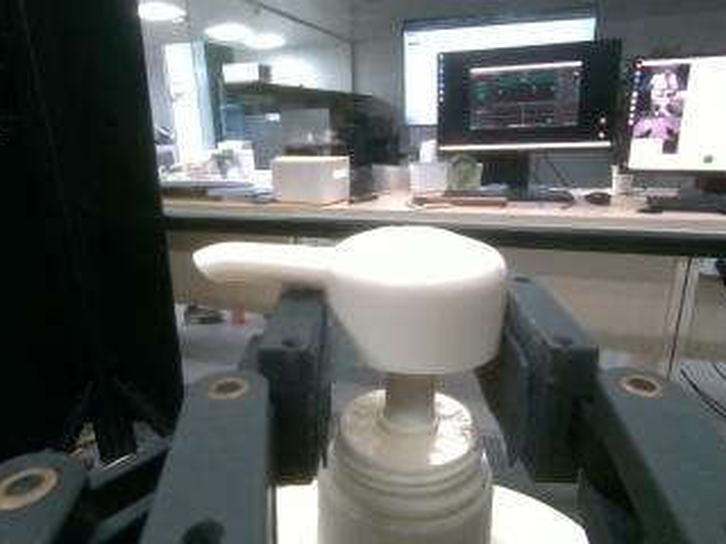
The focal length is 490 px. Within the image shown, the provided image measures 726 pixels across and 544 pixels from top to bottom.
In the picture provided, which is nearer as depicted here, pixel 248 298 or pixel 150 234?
pixel 150 234

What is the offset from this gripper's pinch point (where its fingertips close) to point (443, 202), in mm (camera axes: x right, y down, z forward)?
(253, -232, 1495)

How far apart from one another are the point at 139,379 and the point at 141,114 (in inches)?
30.65

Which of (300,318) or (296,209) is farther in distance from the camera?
(296,209)

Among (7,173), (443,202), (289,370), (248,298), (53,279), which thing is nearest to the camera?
(289,370)

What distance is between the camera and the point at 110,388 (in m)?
1.462

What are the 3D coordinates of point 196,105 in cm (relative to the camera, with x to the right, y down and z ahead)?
(-159.8, -160.0, 471.5)

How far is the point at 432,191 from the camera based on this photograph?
5.917 feet

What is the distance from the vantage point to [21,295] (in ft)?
4.300

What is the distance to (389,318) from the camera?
8.1cm

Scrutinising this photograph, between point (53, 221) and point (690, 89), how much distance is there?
185.0 centimetres

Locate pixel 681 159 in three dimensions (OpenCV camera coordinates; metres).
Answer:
(0.990, -0.349, 1.523)

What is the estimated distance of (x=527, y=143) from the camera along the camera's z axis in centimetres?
174.1

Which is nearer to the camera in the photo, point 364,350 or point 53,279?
point 364,350

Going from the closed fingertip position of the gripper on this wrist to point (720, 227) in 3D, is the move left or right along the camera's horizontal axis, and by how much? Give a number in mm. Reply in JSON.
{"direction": "right", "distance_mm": 703}

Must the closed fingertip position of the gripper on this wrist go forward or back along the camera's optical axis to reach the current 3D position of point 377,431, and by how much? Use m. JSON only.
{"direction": "back", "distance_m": 0.019}

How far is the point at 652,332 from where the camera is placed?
4.720 feet

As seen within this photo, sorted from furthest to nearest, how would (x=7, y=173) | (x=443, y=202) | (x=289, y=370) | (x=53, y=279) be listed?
(x=443, y=202), (x=53, y=279), (x=7, y=173), (x=289, y=370)

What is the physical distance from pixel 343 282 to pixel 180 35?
18.002 ft

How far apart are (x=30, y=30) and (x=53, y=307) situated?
2.369ft

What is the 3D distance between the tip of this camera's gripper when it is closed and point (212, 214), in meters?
1.198

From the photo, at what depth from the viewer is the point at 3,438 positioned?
1308 mm

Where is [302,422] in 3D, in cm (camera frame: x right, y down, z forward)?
(-0.9, 2.3, 7.7)

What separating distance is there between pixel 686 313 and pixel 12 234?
1.832 meters

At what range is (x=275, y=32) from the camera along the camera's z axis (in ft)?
14.966

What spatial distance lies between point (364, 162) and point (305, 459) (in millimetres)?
1868

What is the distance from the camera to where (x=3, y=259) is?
1256 millimetres
